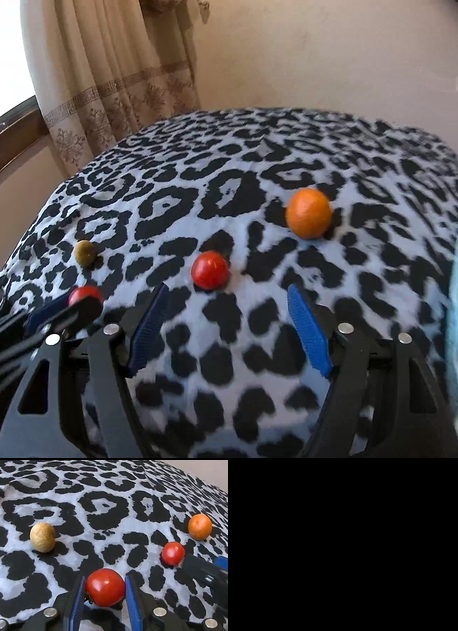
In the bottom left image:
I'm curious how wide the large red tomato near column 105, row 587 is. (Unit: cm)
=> Around 2.7 cm, I'd say.
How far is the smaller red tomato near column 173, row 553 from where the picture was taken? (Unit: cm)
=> Looks like 18.0 cm.
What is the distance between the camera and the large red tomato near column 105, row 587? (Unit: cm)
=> Around 11.3 cm.
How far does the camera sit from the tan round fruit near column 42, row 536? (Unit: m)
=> Its depth is about 0.146 m.
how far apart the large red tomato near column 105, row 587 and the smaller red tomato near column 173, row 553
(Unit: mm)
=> Roughly 102 mm.
